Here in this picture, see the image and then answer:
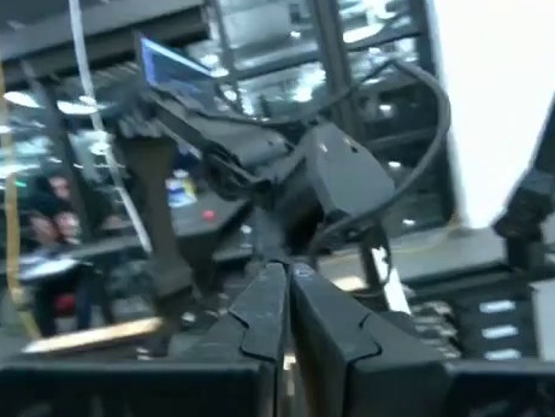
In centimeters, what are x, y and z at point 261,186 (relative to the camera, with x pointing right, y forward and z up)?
(-1.3, 31.7, 1.8)

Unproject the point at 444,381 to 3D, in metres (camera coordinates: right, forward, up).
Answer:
(0.016, 0.037, -0.016)

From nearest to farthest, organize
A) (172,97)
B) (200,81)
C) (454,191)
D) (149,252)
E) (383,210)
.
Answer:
(383,210)
(172,97)
(149,252)
(200,81)
(454,191)

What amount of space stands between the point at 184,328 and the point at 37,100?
3115 mm

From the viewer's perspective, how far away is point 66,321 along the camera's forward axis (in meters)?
2.398

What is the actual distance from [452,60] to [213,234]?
2753 millimetres

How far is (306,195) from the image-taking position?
0.917ft

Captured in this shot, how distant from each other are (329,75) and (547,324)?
75.94 inches

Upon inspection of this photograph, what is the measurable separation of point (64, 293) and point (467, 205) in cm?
302.0

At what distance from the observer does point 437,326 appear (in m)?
0.672

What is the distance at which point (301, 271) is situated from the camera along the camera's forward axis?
3.93 inches

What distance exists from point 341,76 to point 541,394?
0.593 meters

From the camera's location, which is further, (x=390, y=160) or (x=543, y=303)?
(x=390, y=160)

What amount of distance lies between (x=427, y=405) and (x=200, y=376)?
0.024 m

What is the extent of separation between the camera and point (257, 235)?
0.340m

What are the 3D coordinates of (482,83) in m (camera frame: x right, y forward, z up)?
(1.474, 2.925, 0.901)

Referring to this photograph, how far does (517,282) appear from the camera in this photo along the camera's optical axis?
641mm

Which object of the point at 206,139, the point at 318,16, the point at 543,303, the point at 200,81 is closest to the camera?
the point at 206,139

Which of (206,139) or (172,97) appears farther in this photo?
(172,97)

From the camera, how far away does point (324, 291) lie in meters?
0.086

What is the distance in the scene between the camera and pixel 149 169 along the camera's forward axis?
54.1 centimetres

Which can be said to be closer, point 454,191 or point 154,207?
point 154,207

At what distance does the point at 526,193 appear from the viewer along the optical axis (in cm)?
62.9
